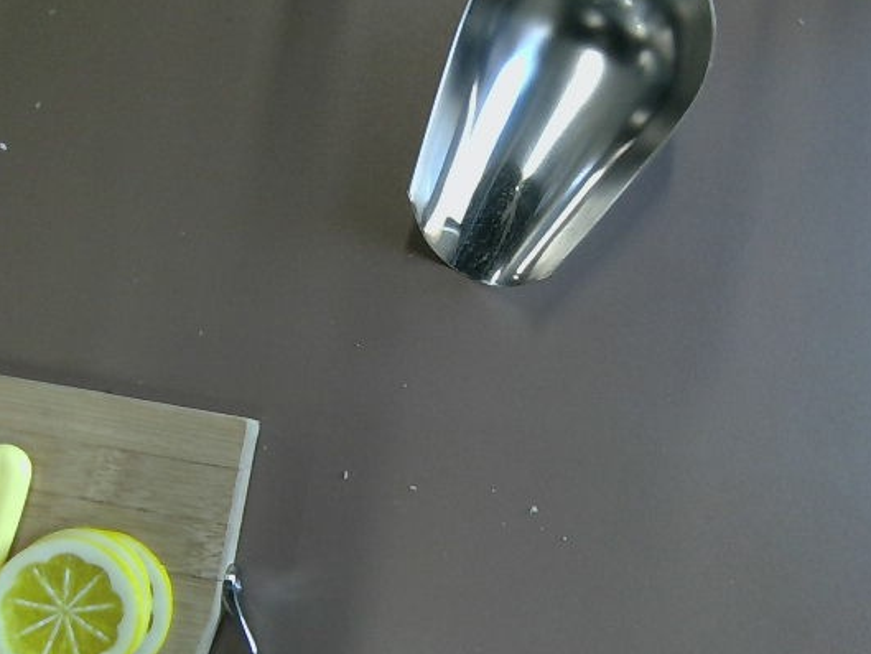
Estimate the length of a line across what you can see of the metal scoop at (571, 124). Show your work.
Real size ≈ 8.9 cm
Edges: (440, 83), (654, 151)
Apparent size = √((654 − 440)² + (151 − 83)²) = 225 px
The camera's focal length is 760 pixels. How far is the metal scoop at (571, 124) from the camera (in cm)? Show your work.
Depth = focal length × real size ÷ apparent size = 760 × 8.9 ÷ 225 = 30.1 cm
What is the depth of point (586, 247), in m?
0.33
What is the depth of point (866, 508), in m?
0.33
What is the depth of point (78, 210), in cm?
33.0
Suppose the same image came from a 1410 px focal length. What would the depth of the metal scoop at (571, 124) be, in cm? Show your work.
Depth = focal length × real size ÷ apparent size = 1410 × 8.9 ÷ 225 = 55.8 cm
